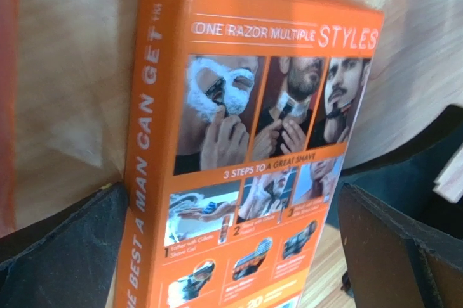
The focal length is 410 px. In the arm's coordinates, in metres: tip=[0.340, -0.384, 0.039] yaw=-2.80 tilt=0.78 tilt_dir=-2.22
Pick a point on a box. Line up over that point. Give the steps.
Box: pixel (241, 175)
Where the gripper would land: (229, 192)
Error right in the image ~ 0.005 m
Error up in the image ~ 0.006 m
Image right, in the arm's axes = (cos(yaw), sin(yaw)) = (cos(-2.80), sin(-2.80)) = (-0.942, -0.335)
Image up, in the arm's axes = (-sin(yaw), cos(yaw)) = (0.335, -0.942)
Move = error right * image right + error up * image up = 0.005 * (-0.942, -0.335) + 0.006 * (0.335, -0.942) = (-0.003, -0.007) m
New position = tip + move = (0.340, -0.384) + (-0.003, -0.007) = (0.337, -0.391) m
Length of the move = sqrt((-0.003)**2 + (-0.007)**2) = 0.008 m
Lined up already (within 0.02 m)? 0.008 < 0.02, so yes
